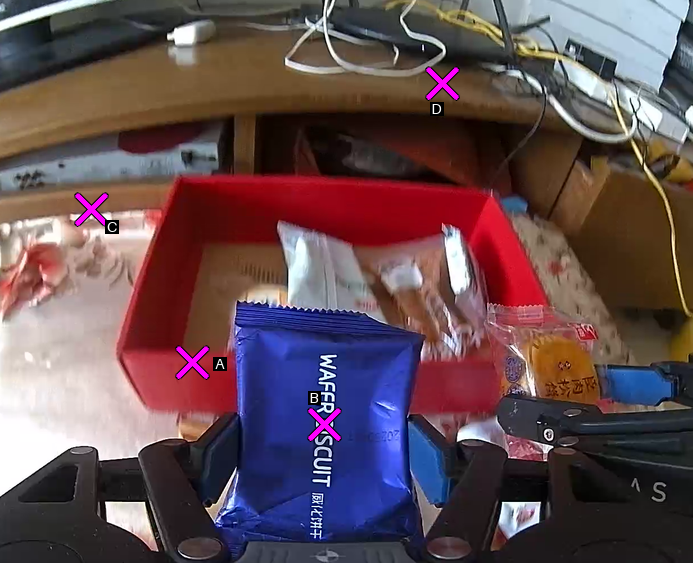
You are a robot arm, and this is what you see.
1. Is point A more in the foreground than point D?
yep
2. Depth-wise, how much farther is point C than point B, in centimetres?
about 21.5 centimeters
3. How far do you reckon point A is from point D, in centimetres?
about 36.2 centimeters
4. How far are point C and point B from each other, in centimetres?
about 34.5 centimeters
